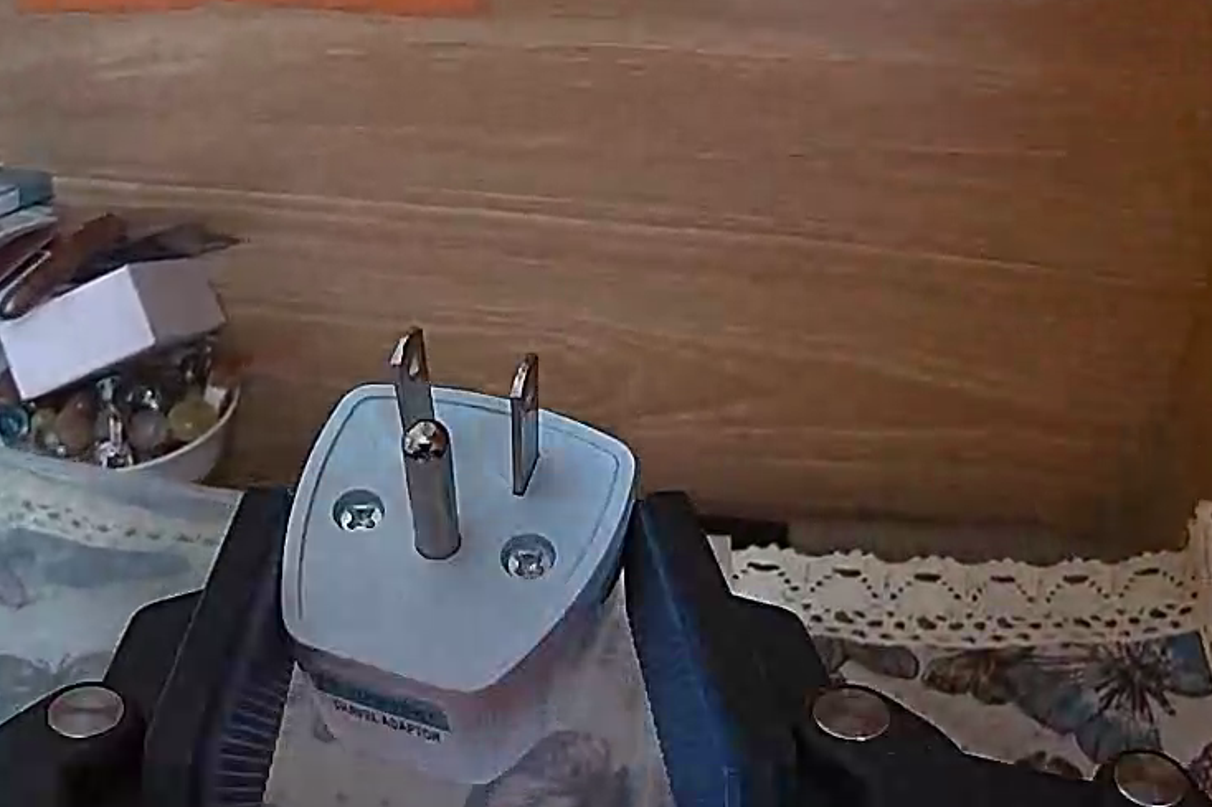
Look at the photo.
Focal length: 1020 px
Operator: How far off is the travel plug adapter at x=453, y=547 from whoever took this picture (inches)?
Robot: 4.0
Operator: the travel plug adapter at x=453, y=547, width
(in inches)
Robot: 1.4
